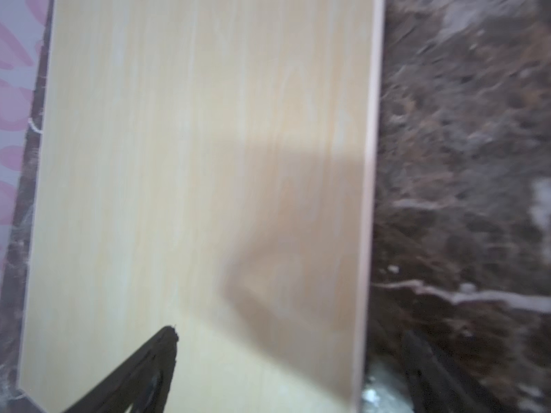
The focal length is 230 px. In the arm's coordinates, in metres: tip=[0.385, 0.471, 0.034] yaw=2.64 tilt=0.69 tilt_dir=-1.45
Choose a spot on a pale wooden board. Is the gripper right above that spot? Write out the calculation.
Pale wooden board: pixel (203, 215)
Going straight down, the gripper lands at: (304, 322)
Error right in the picture ≈ -0.060 m
Error up in the picture ≈ 0.048 m
Picture right, in the arm's axes = (cos(yaw), sin(yaw)) = (cos(2.64), sin(2.64)) = (-0.877, 0.481)
Picture up, in the arm's axes = (-sin(yaw), cos(yaw)) = (-0.481, -0.877)
Move = error right × picture right + error up × picture up = -0.060 × (-0.877, 0.481) + 0.048 × (-0.481, -0.877) = (0.030, -0.071) m
Goal = tip + move = (0.385, 0.471) + (0.030, -0.071) = (0.415, 0.400) m
Distance to move = √(0.030² + (-0.071)²) = 0.077 m
Lined up (within 0.02 m)? 0.077 ≥ 0.02, so no
